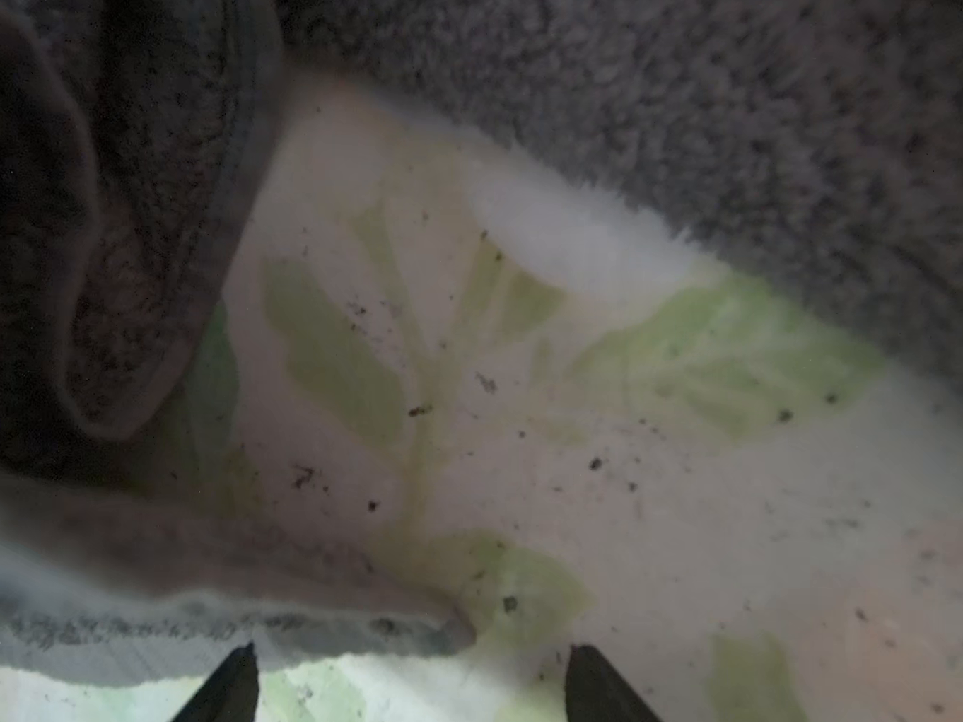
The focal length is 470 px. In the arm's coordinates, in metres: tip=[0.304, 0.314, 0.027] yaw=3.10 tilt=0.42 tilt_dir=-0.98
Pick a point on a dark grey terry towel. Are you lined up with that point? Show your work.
Dark grey terry towel: pixel (946, 146)
Where the gripper would land: (420, 641)
Gap right in the image ≈ 0.076 m
Gap up in the image ≈ 0.086 m
Image right, in the arm's axes = (cos(yaw), sin(yaw)) = (cos(3.10), sin(3.10)) = (-0.999, 0.042)
Image up, in the arm's axes = (-sin(yaw), cos(yaw)) = (-0.042, -0.999)
Move = gap right · image right + gap up · image up = 0.076 · (-0.999, 0.042) + 0.086 · (-0.042, -0.999) = (-0.080, -0.083) m
Goal = tip + move = (0.304, 0.314) + (-0.080, -0.083) = (0.224, 0.231) m
Distance to move = √((-0.080)² + (-0.083)²) = 0.115 m
Lined up (within 0.02 m)? 0.115 ≥ 0.02, so no
